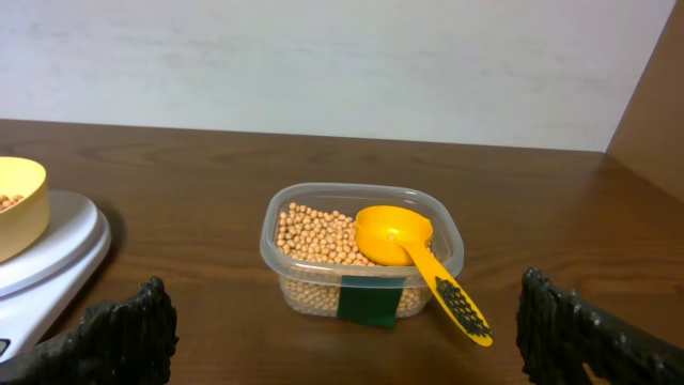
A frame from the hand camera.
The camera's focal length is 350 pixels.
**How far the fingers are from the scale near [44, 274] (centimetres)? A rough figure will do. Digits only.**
29

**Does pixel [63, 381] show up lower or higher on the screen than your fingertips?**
lower

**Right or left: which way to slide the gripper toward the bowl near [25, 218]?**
left

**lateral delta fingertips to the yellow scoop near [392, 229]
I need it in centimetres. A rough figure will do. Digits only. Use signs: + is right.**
4

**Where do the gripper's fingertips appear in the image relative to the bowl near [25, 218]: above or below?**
below

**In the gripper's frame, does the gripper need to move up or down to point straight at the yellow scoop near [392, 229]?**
down

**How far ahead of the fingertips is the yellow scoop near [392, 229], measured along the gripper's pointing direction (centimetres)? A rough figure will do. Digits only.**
17

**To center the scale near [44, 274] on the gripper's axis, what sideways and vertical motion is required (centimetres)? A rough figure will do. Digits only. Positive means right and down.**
(-23, 10)

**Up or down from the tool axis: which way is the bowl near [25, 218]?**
down

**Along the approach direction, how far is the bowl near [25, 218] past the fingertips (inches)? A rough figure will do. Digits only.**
6

